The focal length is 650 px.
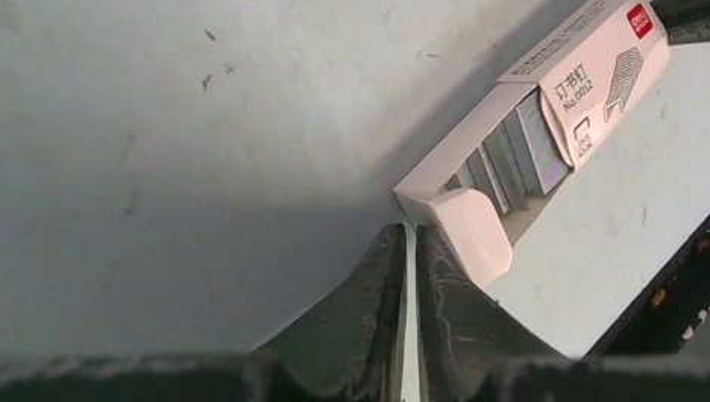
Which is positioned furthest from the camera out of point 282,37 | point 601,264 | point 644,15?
point 601,264

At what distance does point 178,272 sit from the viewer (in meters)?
0.124

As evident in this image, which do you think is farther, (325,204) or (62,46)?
(325,204)

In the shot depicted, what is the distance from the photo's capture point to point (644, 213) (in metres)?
0.226

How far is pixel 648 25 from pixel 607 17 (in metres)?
0.017

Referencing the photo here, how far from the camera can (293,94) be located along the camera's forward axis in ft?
0.441

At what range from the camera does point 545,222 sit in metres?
0.191

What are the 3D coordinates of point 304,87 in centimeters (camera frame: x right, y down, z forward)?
(-1.0, -2.4, 13.5)

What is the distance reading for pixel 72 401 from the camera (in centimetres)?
3.5

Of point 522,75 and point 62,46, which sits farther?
point 522,75

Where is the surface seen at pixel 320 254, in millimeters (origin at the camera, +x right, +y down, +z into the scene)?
(-7, 11, 142)

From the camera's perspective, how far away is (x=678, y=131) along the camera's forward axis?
9.37 inches

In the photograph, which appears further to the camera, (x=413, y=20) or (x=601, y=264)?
(x=601, y=264)

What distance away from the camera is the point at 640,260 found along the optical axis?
0.746 ft

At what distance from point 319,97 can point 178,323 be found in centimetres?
5.3

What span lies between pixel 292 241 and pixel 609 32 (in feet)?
0.337

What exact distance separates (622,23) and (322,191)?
99mm

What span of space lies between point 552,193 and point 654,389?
13.8 centimetres

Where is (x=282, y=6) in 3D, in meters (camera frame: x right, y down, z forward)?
(-0.014, -0.039, 0.131)

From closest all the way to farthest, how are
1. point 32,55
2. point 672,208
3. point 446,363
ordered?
point 446,363, point 32,55, point 672,208

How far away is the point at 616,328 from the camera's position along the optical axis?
255 millimetres

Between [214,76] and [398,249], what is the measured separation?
0.048 meters

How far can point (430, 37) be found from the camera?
0.155 meters
